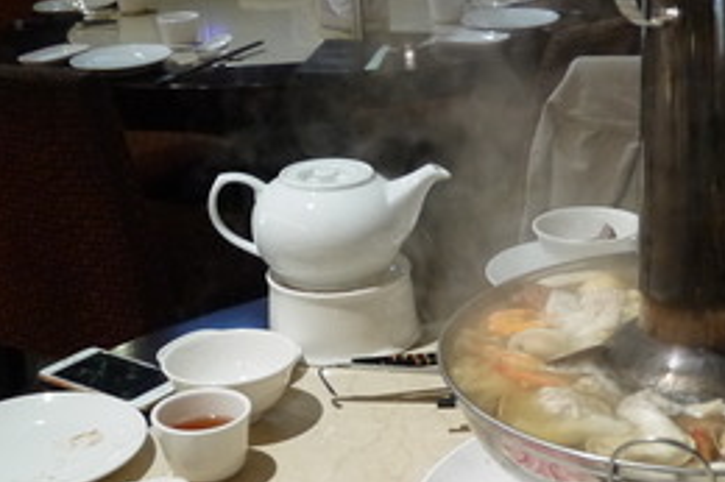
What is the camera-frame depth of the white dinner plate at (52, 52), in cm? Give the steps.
Opposite edges: (17, 59), (86, 47)
Physical size across the line of sight ≈ 13.3 cm
Size in pixels = sqrt((86 - 17)^2 + (59 - 47)^2) = 70 px
Focal length ≈ 1350 px
Distance from the camera = focal length * physical size / size in pixels = 1350 * 13.3 / 70 = 256.5 cm
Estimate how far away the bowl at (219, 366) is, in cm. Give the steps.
Opposite edges: (160, 348), (287, 390)
Physical size across the line of sight ≈ 11.5 cm
Size in pixels = sqrt((287 - 160)^2 + (390 - 348)^2) = 134 px
Distance from the camera = focal length * physical size / size in pixels = 1350 * 11.5 / 134 = 115.9 cm
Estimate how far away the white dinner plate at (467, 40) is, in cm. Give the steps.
Opposite edges: (429, 37), (510, 40)
Physical size across the line of sight ≈ 14.3 cm
Size in pixels = sqrt((510 - 429)^2 + (40 - 37)^2) = 81 px
Distance from the camera = focal length * physical size / size in pixels = 1350 * 14.3 / 81 = 238.3 cm
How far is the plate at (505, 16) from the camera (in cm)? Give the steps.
Opposite edges: (462, 18), (559, 18)
Physical size across the line of sight ≈ 18.1 cm
Size in pixels = 559 - 462 = 97 px
Distance from the camera = focal length * physical size / size in pixels = 1350 * 18.1 / 97 = 251.9 cm
